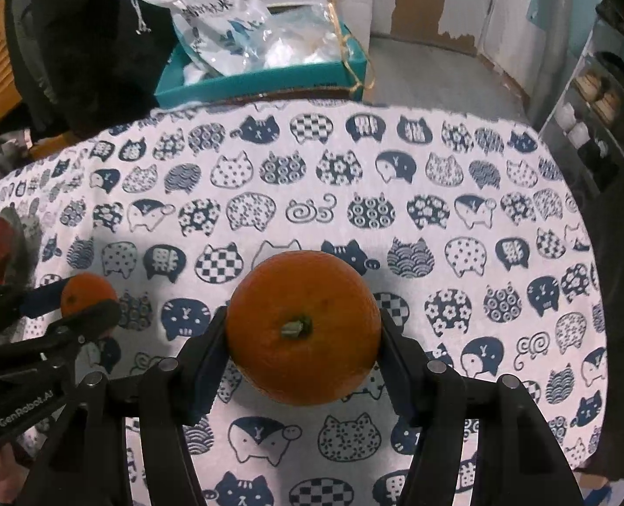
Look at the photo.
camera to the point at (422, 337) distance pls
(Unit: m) Approximately 0.179m.
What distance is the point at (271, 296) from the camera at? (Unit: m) Approximately 0.087m.
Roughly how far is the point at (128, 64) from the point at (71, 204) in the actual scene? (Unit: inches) Approximately 16.9in.
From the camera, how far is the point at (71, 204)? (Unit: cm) Approximately 20.2cm.
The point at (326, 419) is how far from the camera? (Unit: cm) Approximately 15.5cm.
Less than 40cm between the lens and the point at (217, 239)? Yes.
